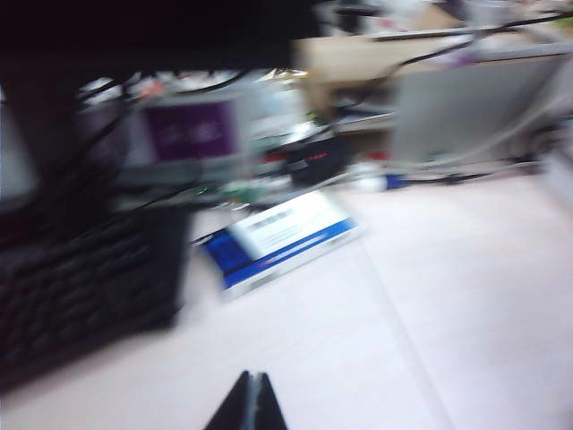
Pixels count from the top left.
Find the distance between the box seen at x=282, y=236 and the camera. 50.4 cm.
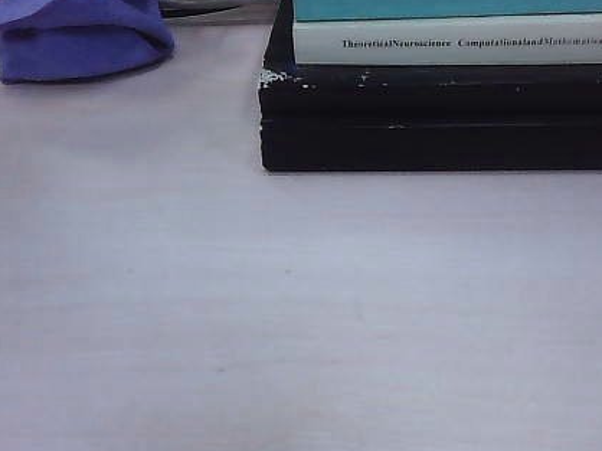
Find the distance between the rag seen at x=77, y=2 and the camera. 45.6 cm.
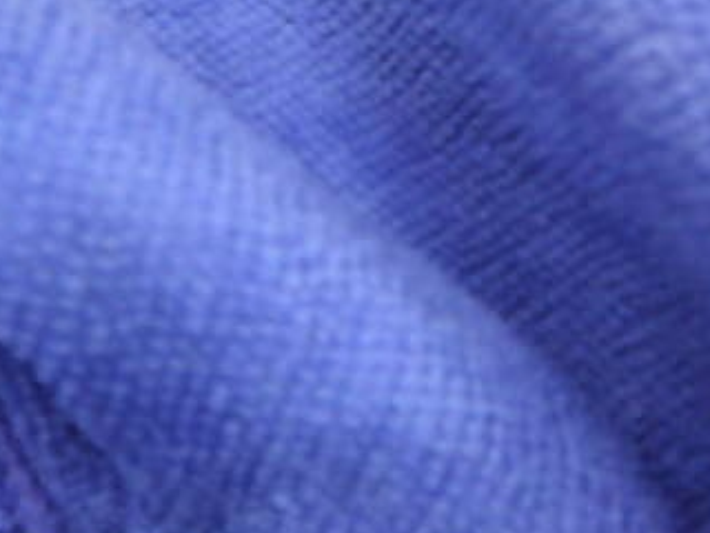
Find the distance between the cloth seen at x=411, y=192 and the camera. 11.7 cm.
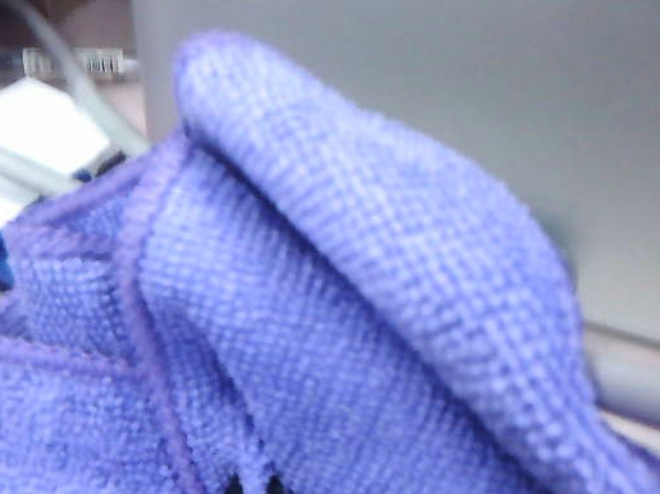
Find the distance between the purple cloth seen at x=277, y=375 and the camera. 8.2 cm.
